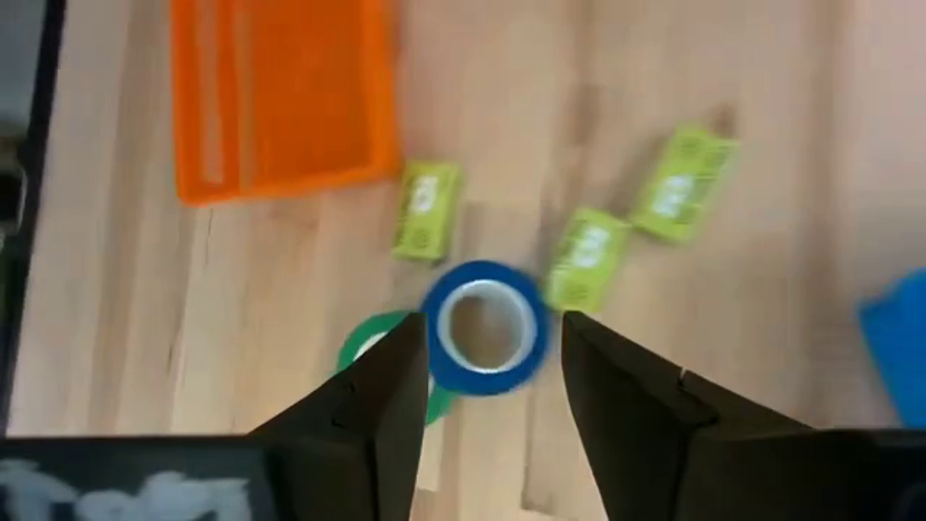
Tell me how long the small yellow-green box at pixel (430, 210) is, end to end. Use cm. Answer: 5.2 cm.
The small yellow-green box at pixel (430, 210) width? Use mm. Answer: 29 mm.
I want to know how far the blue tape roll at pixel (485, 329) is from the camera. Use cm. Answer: 24.9 cm.
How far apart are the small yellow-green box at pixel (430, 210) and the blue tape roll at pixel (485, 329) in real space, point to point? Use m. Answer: 0.069 m.
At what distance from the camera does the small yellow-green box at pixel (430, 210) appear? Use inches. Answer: 9.7 in.
